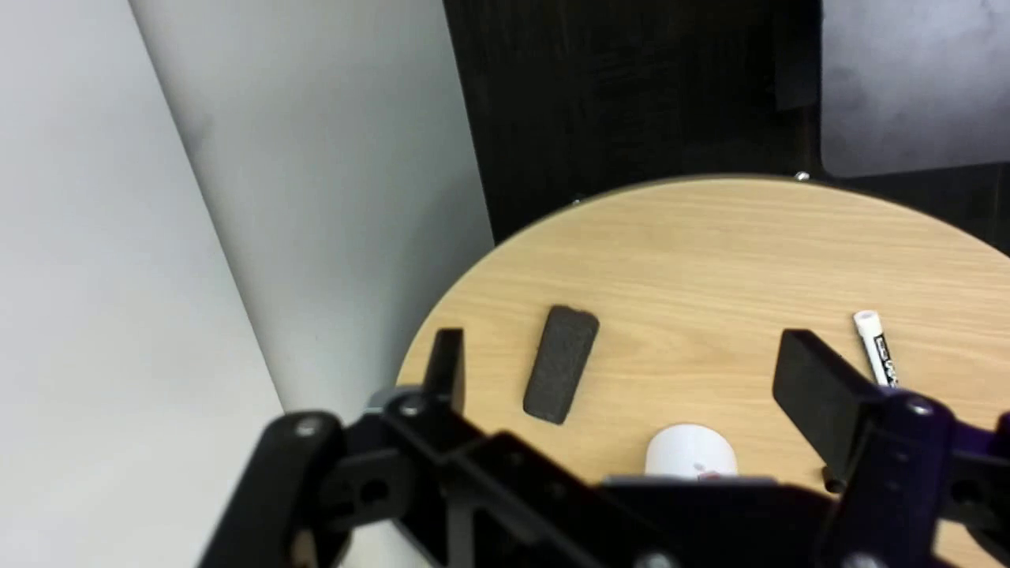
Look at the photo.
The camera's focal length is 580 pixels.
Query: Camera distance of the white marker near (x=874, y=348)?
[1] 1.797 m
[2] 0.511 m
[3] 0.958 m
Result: 2
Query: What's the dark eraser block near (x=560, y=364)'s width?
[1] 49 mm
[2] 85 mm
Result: 1
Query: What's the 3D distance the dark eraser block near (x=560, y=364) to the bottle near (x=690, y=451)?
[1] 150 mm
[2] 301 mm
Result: 1
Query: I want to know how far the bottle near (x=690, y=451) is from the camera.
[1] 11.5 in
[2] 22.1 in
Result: 2
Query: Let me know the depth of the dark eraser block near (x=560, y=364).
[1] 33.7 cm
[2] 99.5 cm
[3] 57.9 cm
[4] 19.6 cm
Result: 3
